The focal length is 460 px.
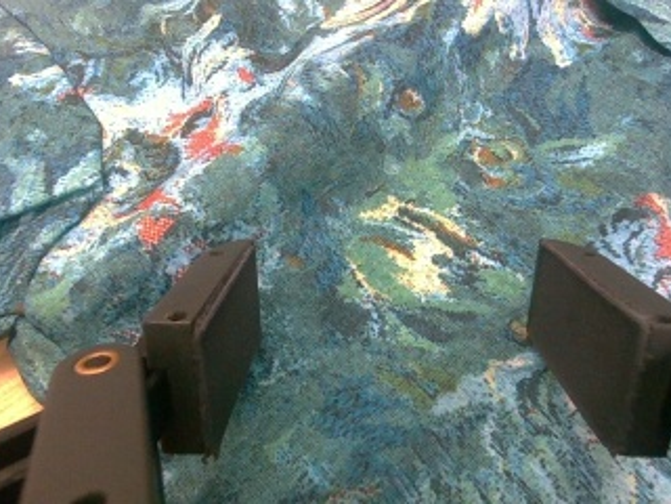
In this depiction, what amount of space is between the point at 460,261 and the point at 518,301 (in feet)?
0.045

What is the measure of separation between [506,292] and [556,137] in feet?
0.151

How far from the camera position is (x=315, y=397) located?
0.259 feet

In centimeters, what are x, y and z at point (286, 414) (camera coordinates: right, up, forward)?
(-0.8, -2.7, 7.7)

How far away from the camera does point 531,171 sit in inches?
4.06

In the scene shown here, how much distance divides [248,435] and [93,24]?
12.3 centimetres

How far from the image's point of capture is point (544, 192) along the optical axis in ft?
0.328

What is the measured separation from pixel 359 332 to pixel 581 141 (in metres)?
0.073

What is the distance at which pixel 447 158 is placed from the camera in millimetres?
105

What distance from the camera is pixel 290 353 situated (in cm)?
8.1

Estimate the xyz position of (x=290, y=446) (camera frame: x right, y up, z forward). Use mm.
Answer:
(-7, -32, 75)

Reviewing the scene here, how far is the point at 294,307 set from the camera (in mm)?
87

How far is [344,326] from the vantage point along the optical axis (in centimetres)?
8.6

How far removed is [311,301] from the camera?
0.291 feet

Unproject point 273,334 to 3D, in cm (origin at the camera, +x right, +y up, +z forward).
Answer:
(-1.1, -1.5, 8.3)

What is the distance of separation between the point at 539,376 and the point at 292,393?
0.042 m

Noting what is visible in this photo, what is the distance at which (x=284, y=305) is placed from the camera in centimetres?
8.7
